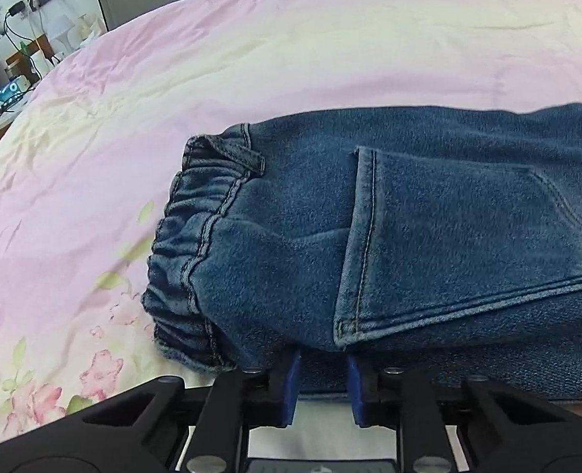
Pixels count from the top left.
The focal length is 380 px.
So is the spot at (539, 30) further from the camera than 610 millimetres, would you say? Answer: no
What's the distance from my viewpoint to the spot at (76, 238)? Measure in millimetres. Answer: The camera is 295 millimetres from the spot at (76, 238).
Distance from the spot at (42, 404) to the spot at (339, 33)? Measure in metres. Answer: About 0.501 metres, straight-line.
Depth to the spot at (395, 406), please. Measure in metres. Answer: About 0.088 metres from the camera.
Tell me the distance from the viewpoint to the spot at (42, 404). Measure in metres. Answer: 0.186 metres.
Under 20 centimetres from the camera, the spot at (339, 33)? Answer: no
